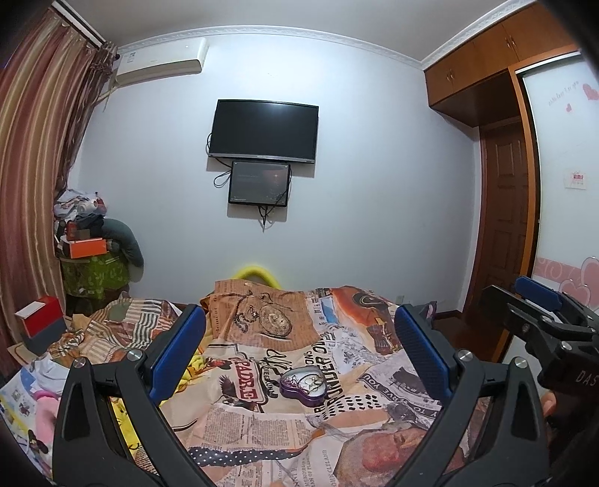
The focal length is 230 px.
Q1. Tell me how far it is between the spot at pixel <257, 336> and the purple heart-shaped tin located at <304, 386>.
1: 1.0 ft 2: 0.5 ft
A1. 1: 1.0 ft

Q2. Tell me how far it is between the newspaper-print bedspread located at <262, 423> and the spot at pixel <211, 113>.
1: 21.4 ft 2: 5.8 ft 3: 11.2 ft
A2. 2: 5.8 ft

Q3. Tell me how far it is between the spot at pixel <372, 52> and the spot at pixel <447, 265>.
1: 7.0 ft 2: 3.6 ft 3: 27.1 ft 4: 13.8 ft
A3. 1: 7.0 ft

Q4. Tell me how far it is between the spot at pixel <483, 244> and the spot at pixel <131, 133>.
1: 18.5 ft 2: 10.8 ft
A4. 2: 10.8 ft

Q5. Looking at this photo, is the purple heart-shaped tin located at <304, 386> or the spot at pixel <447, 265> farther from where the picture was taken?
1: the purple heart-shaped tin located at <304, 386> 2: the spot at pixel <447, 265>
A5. 2: the spot at pixel <447, 265>

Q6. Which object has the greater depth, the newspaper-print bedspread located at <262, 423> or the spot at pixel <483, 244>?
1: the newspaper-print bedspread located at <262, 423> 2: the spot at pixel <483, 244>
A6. 2: the spot at pixel <483, 244>

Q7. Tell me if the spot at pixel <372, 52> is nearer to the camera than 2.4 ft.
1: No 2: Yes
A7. 1: No

